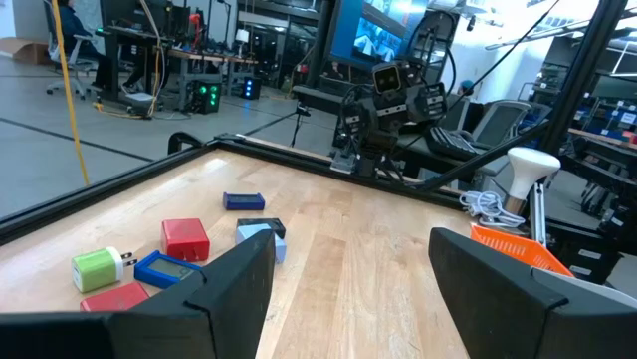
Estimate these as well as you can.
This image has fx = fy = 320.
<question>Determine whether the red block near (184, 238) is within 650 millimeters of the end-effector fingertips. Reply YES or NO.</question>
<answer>YES.</answer>
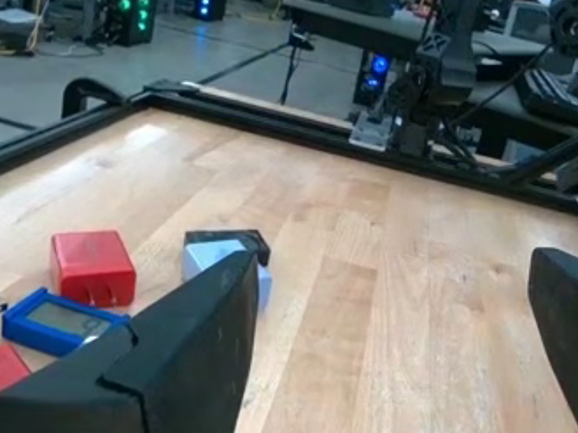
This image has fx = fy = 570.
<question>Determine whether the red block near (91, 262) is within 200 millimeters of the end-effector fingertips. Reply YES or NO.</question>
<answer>NO.</answer>
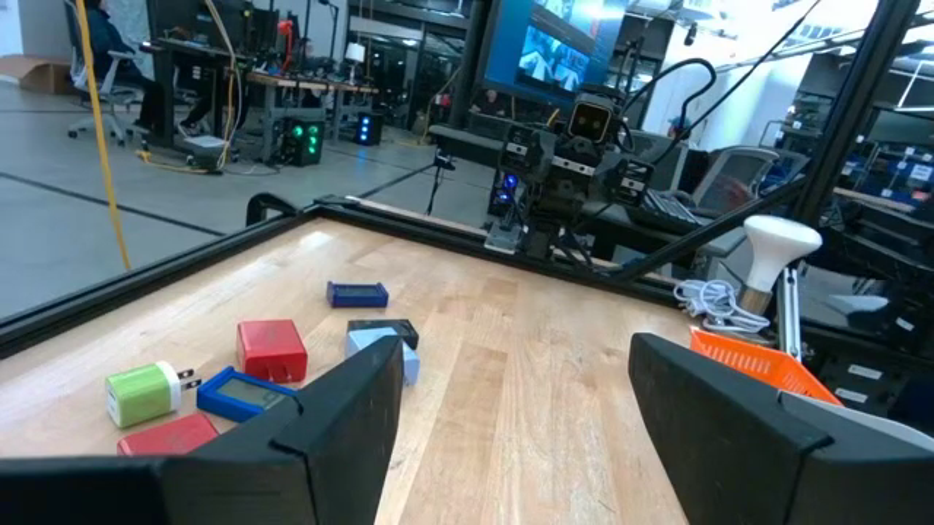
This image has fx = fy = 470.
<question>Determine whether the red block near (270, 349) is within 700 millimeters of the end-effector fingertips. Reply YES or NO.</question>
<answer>YES.</answer>
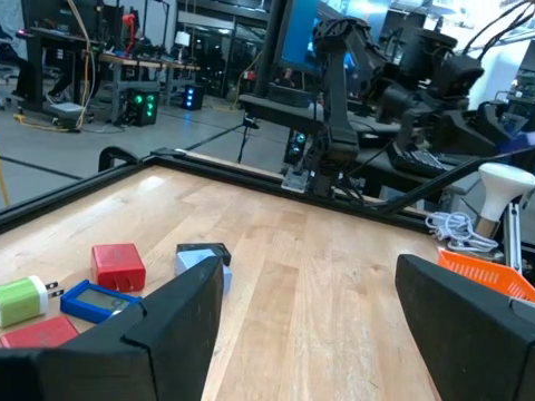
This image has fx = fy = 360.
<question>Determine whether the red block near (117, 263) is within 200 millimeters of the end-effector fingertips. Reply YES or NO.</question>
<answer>NO.</answer>
